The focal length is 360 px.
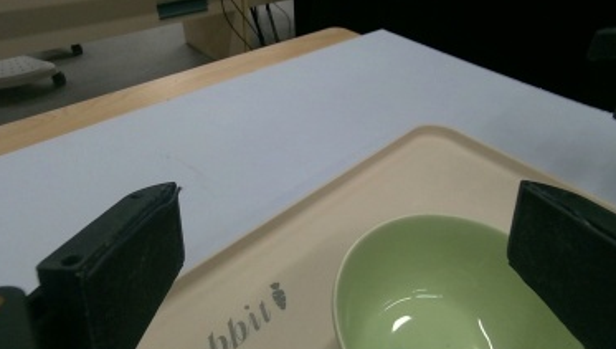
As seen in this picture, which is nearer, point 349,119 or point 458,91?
point 349,119

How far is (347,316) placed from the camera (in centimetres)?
18.2

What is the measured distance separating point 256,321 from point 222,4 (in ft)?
4.53

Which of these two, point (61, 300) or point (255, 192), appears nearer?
point (61, 300)

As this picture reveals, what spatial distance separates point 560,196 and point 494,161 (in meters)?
0.29

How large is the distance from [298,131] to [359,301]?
0.21 metres

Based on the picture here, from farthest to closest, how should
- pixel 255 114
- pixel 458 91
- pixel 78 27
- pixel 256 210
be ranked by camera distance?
pixel 78 27 → pixel 458 91 → pixel 255 114 → pixel 256 210

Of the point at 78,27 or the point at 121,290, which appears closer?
the point at 121,290

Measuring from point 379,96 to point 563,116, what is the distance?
22.2 centimetres

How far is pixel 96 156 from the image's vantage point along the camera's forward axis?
0.32m

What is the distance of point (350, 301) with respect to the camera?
18.8cm

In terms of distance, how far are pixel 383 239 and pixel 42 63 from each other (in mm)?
1693

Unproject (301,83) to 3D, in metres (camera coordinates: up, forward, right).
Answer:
(0.116, 0.457, -0.008)

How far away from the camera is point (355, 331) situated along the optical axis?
0.650 ft

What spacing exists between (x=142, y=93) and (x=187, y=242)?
26.6 cm

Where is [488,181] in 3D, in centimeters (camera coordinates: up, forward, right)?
(-0.6, 32.8, 16.5)

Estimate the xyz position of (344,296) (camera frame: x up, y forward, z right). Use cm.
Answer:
(-6.1, 17.8, 1.8)

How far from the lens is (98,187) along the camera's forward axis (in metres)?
0.29

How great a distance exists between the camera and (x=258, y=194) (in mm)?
301

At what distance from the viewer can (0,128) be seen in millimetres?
376

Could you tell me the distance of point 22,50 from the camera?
1.05 meters

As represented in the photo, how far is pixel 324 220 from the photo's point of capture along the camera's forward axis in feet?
0.92

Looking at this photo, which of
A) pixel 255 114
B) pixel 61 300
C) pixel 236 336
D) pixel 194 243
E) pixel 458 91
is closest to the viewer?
pixel 61 300
